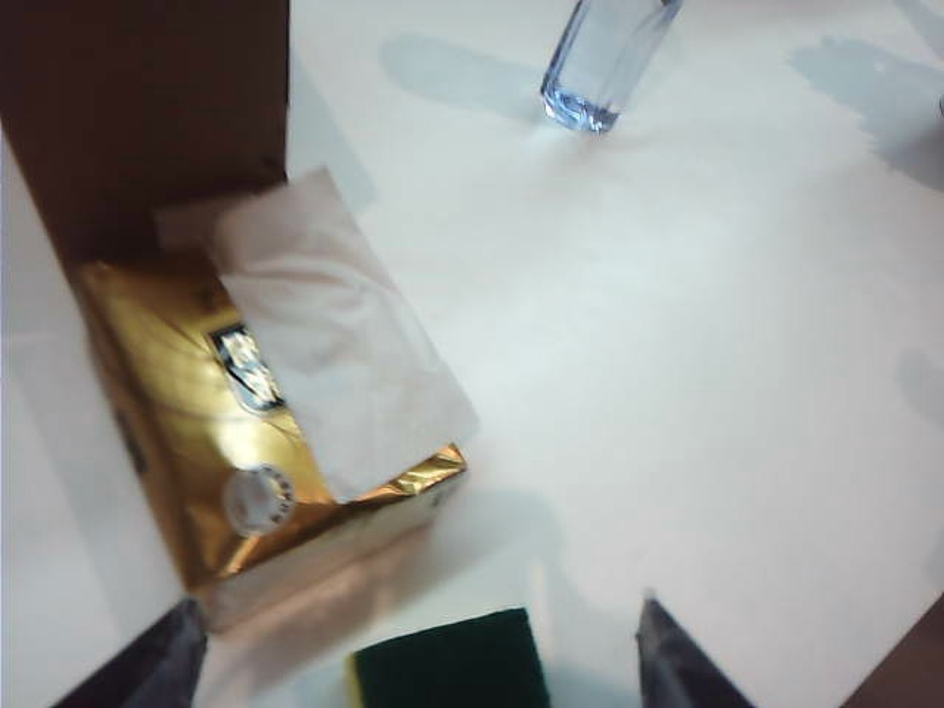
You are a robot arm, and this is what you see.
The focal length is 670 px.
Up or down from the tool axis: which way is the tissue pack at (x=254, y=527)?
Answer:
Go down.
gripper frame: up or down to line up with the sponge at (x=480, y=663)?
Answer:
It's down.
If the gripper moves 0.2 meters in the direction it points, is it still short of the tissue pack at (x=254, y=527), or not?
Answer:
No.
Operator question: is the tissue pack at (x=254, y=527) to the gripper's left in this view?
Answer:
Yes.
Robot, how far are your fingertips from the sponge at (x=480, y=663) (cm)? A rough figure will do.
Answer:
17 centimeters from the fingertips.
